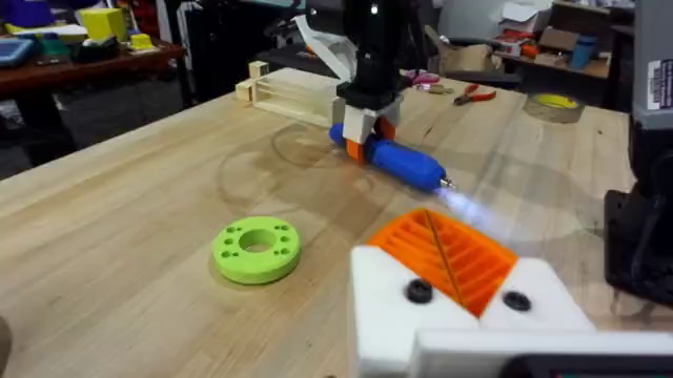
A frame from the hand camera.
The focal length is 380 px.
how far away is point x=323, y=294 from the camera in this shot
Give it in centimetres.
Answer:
Its depth is about 36.5 cm.
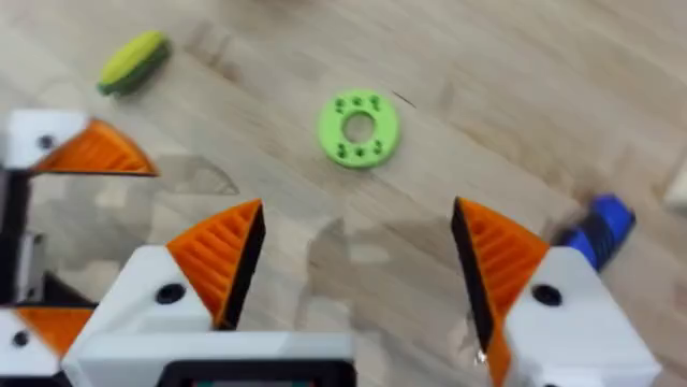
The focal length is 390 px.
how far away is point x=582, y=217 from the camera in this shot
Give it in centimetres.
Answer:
Its depth is about 42.5 cm.
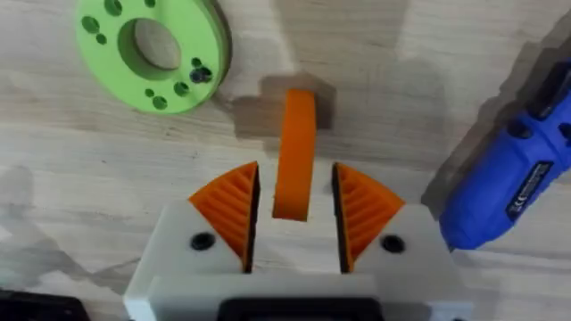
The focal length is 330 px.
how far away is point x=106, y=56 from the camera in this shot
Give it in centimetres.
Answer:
Its depth is about 20.0 cm.
